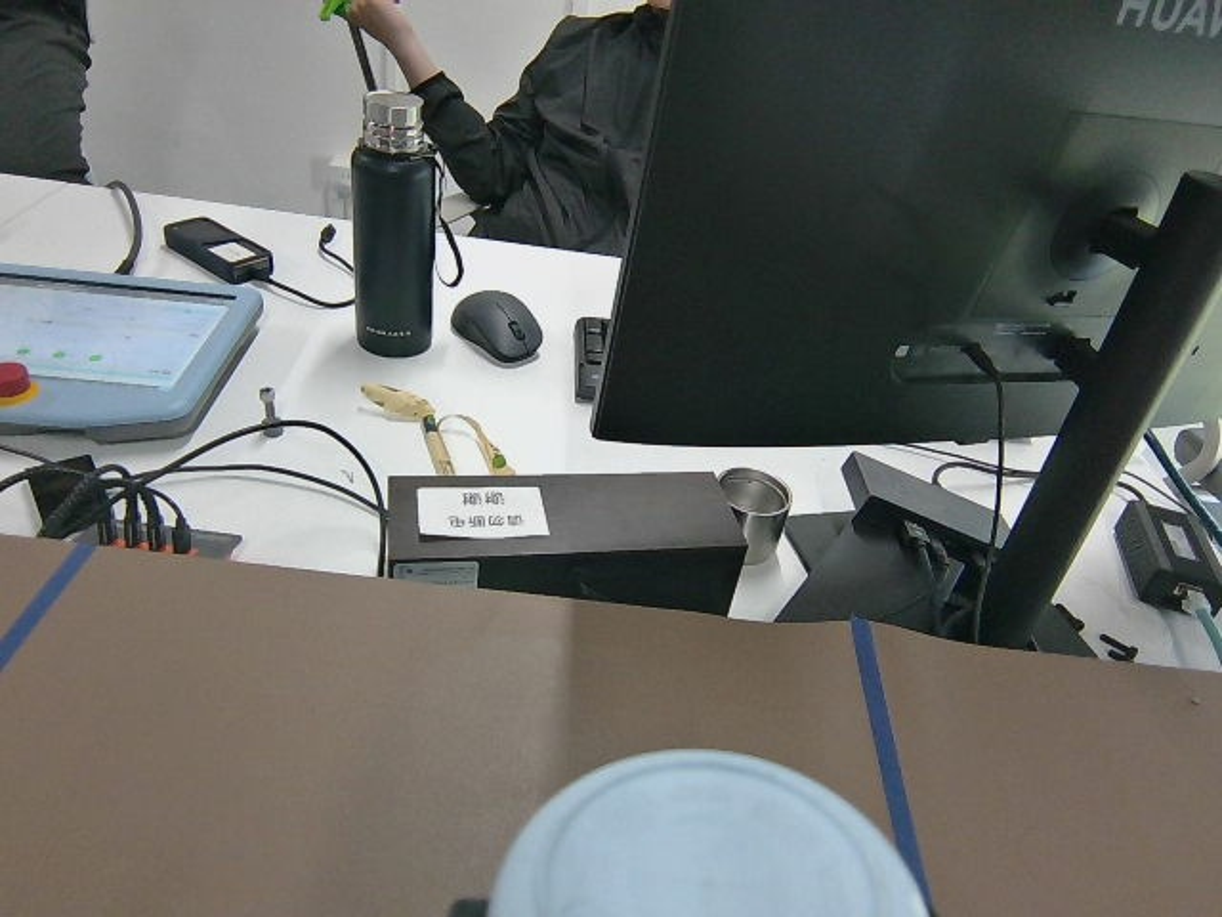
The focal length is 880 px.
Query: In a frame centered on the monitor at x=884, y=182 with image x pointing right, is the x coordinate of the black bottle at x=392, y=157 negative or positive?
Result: negative
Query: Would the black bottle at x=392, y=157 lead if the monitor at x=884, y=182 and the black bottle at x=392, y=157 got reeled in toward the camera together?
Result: no
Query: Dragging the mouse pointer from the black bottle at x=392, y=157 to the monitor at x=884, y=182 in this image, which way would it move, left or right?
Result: right
